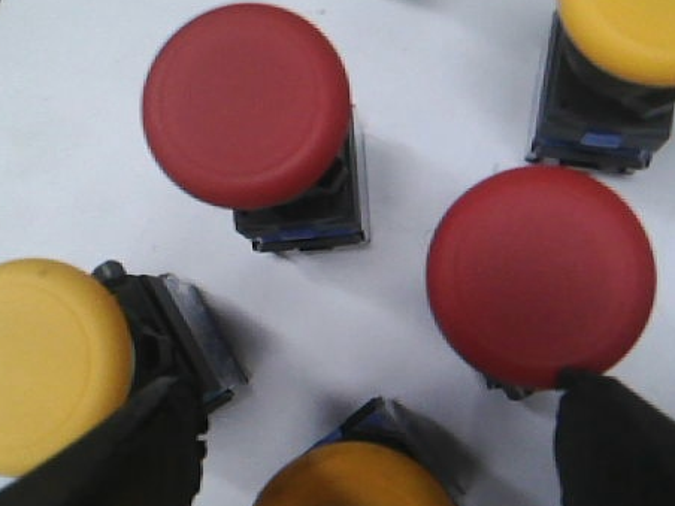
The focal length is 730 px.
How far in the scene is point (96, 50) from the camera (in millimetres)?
223

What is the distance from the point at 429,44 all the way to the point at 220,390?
11.1 cm

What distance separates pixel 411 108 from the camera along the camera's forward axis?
0.674ft

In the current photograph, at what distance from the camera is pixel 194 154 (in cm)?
13.2

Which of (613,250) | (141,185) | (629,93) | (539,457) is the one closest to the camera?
(613,250)

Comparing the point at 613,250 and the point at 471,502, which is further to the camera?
the point at 471,502

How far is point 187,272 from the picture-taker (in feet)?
0.687

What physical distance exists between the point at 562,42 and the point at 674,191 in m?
0.059

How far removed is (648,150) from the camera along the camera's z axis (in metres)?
0.169

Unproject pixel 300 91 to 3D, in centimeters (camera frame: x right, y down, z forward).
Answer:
(-0.6, -2.9, 13.1)

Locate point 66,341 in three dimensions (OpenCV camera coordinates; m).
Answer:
(-0.047, 0.015, 0.131)

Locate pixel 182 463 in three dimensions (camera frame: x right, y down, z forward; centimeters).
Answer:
(-2.3, 3.2, 11.3)

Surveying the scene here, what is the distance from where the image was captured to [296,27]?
5.26 inches

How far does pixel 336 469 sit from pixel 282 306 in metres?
0.085

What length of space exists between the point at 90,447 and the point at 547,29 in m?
0.166

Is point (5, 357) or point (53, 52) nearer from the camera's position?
point (5, 357)

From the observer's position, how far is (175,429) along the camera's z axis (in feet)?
0.365

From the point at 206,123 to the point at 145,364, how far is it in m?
0.052

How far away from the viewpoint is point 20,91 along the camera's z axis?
0.736 feet

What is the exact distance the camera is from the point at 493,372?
12.3 cm

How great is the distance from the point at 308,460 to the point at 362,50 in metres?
0.127

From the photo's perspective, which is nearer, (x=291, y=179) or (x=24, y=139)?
(x=291, y=179)

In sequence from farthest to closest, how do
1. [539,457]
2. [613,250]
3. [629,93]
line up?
[539,457] > [629,93] > [613,250]
